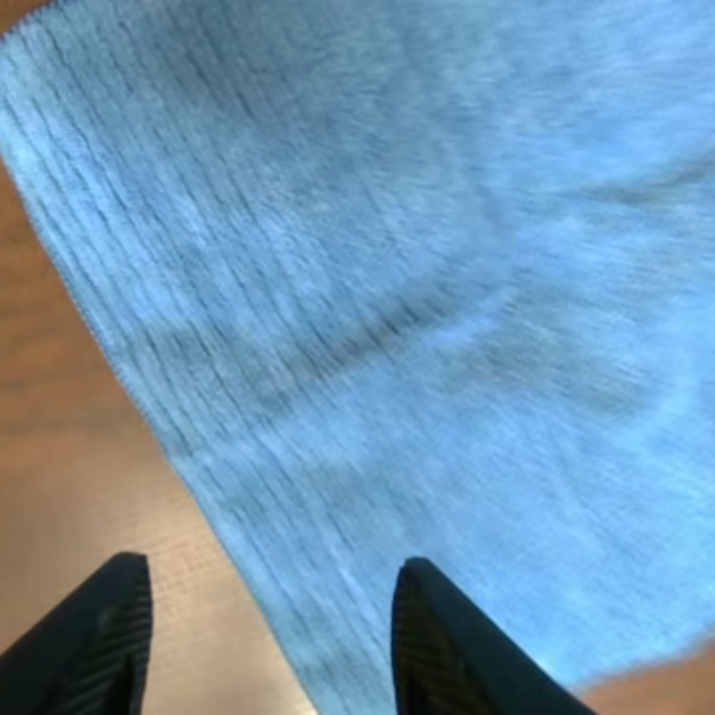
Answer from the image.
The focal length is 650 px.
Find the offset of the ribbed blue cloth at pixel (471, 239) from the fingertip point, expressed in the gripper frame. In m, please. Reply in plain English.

To get to the ribbed blue cloth at pixel (471, 239): 0.071 m to the right, 0.011 m up and 0.148 m forward.

